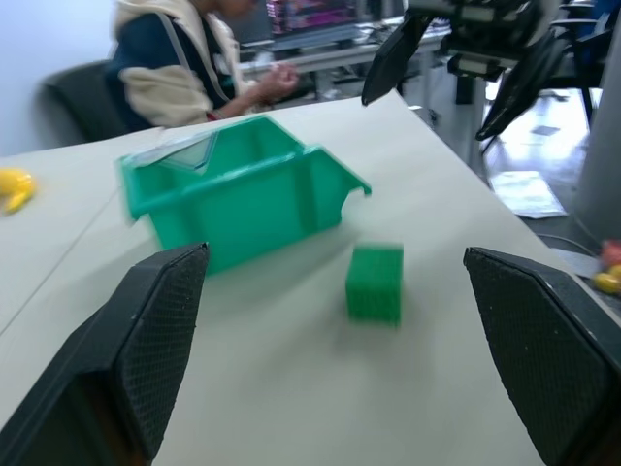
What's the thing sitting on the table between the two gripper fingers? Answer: It's a small block.
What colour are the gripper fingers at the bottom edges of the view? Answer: The gripper fingers are black.
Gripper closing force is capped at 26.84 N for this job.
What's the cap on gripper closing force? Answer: 26.84 N
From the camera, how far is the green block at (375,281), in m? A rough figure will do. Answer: 0.22 m
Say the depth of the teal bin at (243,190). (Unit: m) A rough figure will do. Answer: 0.27 m
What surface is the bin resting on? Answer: A white tabletop
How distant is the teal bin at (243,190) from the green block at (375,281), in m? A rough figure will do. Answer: 0.11 m
